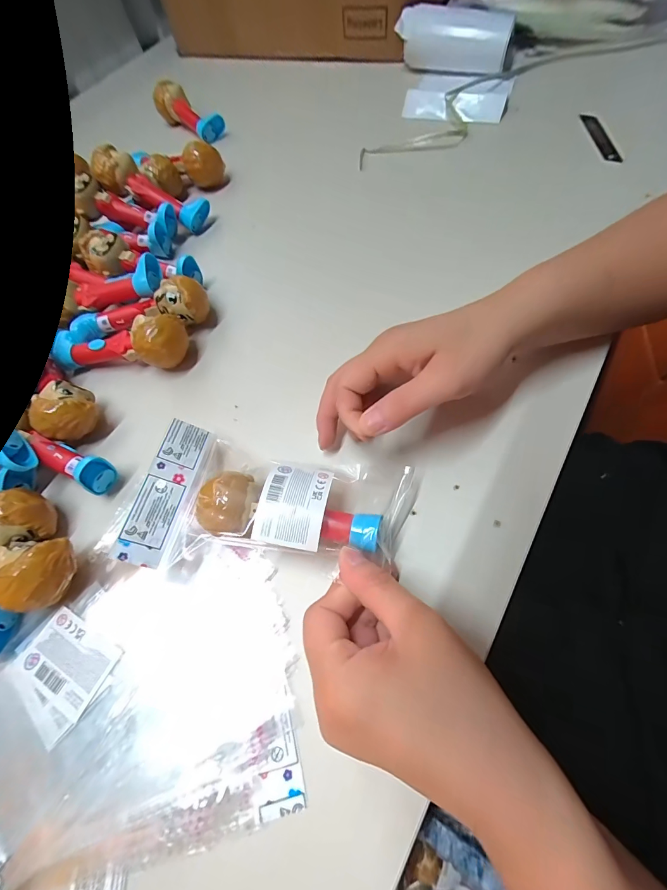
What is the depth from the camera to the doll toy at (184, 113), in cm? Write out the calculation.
Opposite edges: (154, 89), (221, 138)
True span parallel to the image plane ≈ 11.8 cm
Span in pixels = √((221 − 154)² + (138 − 89)²) = 83 px
Focal length ≈ 360 px
Depth = focal length × true span / span in pixels = 360 × 11.8 / 83 = 51.2 cm
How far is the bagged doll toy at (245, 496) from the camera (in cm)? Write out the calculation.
Opposite edges: (135, 494), (396, 546)
True span parallel to the image plane ≈ 18.1 cm
Span in pixels = √((396 − 135)² + (546 − 494)²) = 266 px
Depth = focal length × true span / span in pixels = 360 × 18.1 / 266 = 24.5 cm
